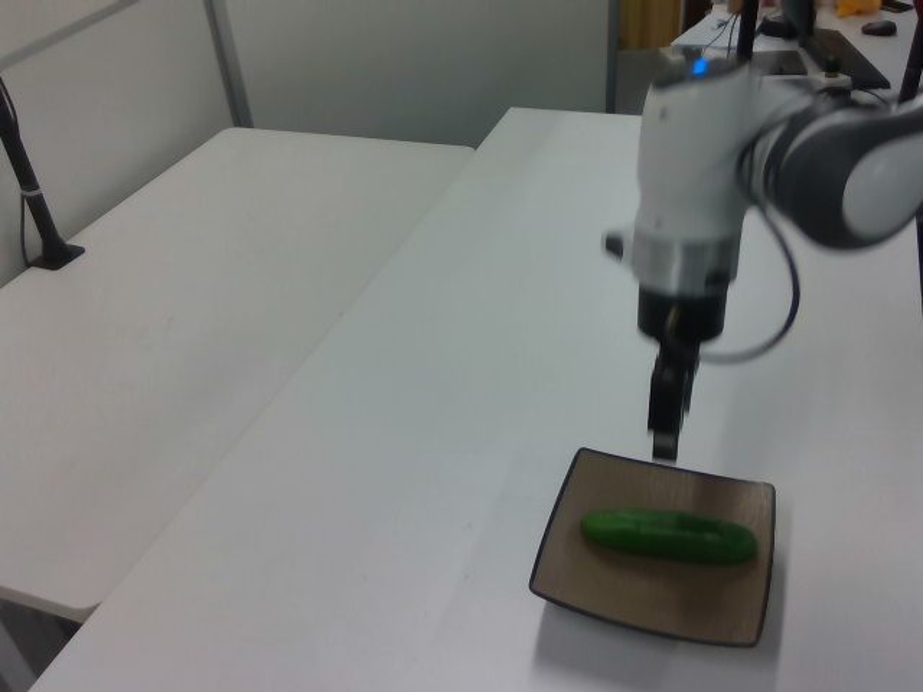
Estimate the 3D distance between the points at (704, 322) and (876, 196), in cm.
17.8
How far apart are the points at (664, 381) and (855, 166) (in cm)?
22.7
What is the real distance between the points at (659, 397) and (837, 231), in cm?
19.9
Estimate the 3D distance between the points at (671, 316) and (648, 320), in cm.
2.4
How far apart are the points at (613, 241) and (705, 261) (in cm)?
10.6
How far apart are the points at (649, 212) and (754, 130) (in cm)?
10.1
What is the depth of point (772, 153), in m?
0.670
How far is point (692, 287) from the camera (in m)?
0.719
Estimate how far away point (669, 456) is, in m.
0.784
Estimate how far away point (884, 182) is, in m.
0.606
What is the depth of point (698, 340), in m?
0.751
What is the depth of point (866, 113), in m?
0.627
